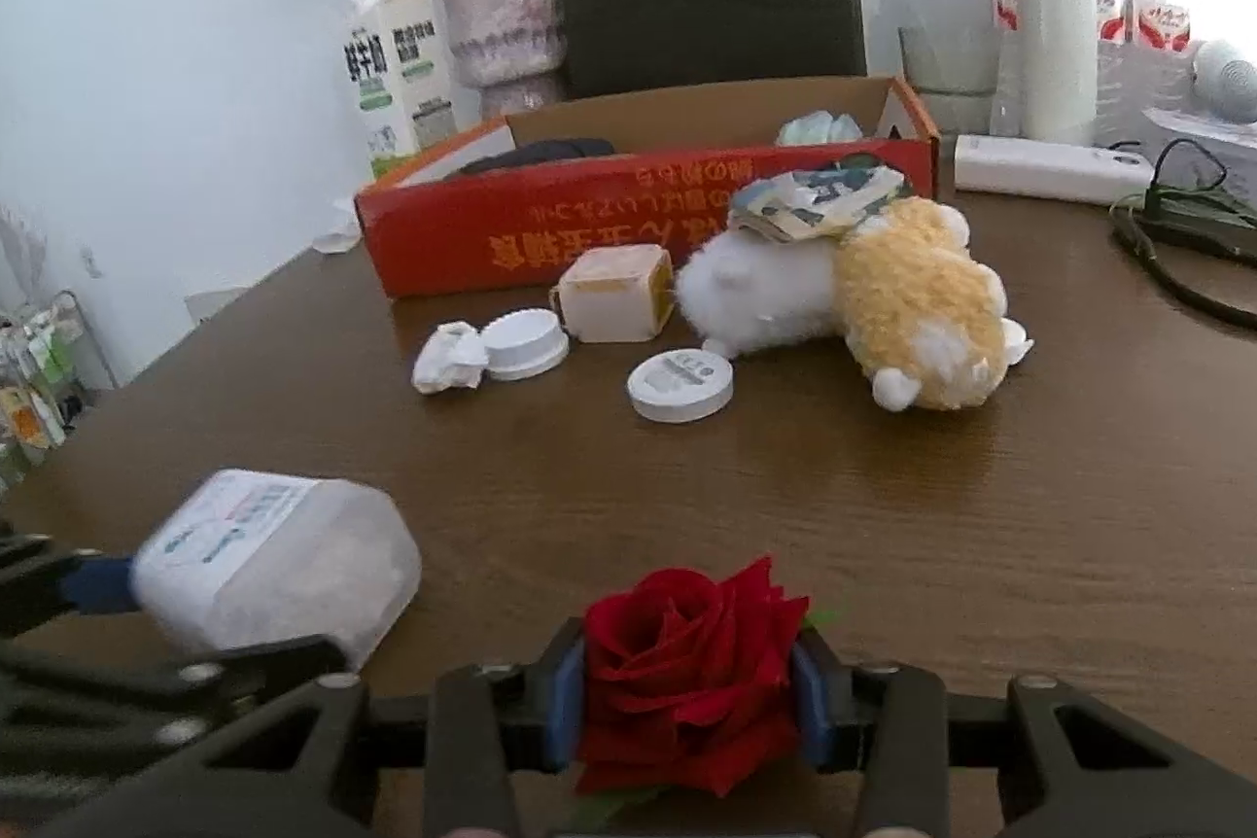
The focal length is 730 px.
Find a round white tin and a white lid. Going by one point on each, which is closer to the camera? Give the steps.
Round white tin: pixel (680, 386), depth ≈ 27.3 cm
White lid: pixel (522, 344), depth ≈ 30.8 cm
Comparison: 27.3 < 30.8
Answer: round white tin
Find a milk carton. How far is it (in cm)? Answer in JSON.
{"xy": [394, 70], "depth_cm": 55.3}
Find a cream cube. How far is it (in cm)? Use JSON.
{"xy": [612, 294], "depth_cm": 31.4}
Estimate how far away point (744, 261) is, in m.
0.269
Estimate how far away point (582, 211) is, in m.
0.361
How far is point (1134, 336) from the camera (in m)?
0.282
